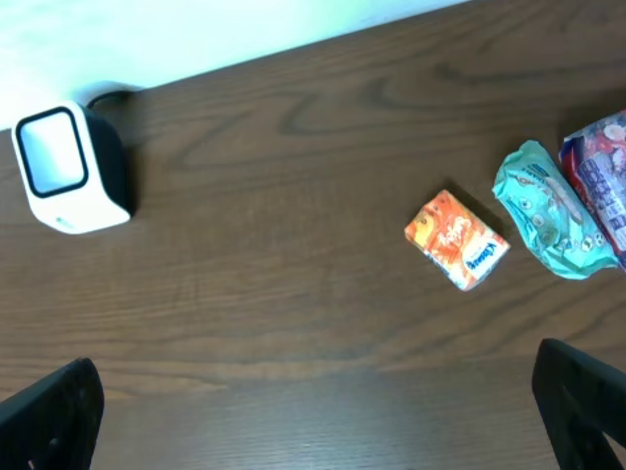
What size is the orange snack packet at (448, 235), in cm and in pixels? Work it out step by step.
Physical size ≈ 7.6 cm
Edge pixels: (420, 212), (490, 271)
Apparent size = √((490 − 420)² + (271 − 212)²) = 92 px
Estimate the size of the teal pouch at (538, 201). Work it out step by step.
Physical size ≈ 11.4 cm
Edge pixels: (507, 156), (589, 274)
Apparent size = √((589 − 507)² + (274 − 156)²) = 144 px
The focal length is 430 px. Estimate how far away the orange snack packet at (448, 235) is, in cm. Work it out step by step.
Depth = focal length × physical size / apparent size = 430 × 7.6 / 92 = 35.5 cm
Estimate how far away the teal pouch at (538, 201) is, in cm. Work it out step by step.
Depth = focal length × physical size / apparent size = 430 × 11.4 / 144 = 34.0 cm
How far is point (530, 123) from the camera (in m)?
0.398
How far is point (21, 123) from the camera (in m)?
0.438
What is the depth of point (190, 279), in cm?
44.8
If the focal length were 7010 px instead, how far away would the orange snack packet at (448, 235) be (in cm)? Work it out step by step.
Depth = focal length × physical size / apparent size = 7010 × 7.6 / 92 = 579.1 cm
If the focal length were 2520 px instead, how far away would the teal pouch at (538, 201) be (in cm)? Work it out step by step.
Depth = focal length × physical size / apparent size = 2520 × 11.4 / 144 = 199.5 cm
